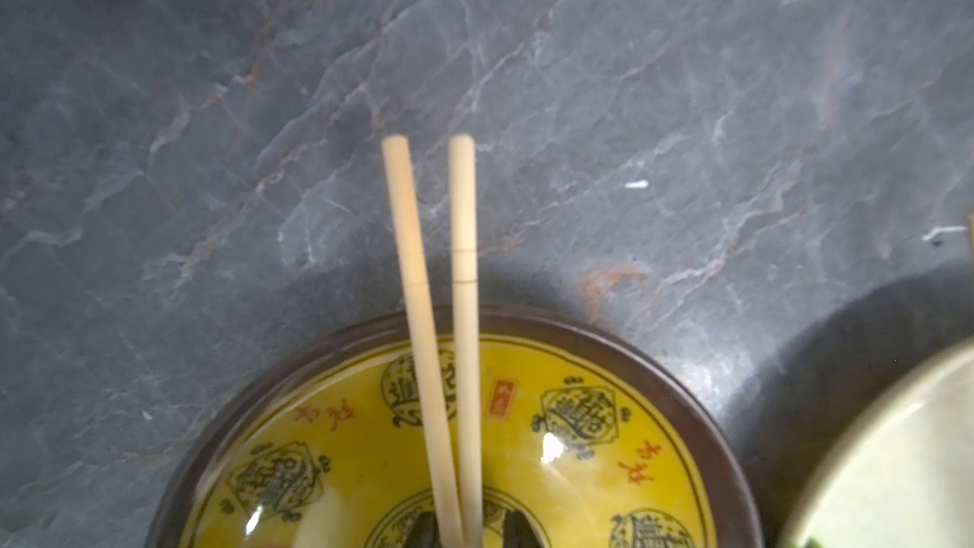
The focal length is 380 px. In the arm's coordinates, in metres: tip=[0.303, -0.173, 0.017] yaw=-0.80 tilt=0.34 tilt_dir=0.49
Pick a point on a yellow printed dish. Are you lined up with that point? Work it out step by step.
Yellow printed dish: pixel (297, 494)
Spot straight below the gripper: (469, 519)
Error right in the image ≈ -0.043 m
Error up in the image ≈ 0.007 m
Image right, in the arm's axes = (cos(yaw), sin(yaw)) = (cos(-0.80), sin(-0.80)) = (0.697, -0.717)
Image up, in the arm's axes = (-sin(yaw), cos(yaw)) = (0.717, 0.697)
Move = error right × image right + error up × image up = -0.043 × (0.697, -0.717) + 0.007 × (0.717, 0.697) = (-0.025, 0.036) m
Target = tip + move = (0.303, -0.173) + (-0.025, 0.036) = (0.278, -0.137) m
Length of the move = √((-0.025)² + 0.036²) = 0.044 m
Lined up (within 0.02 m)? 0.044 ≥ 0.02, so no
